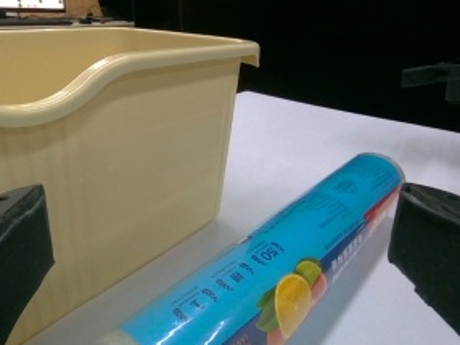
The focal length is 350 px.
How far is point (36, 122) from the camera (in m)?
0.14
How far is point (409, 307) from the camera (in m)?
0.24
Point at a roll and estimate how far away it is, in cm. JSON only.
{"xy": [261, 281], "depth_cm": 18.0}
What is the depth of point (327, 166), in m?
0.45
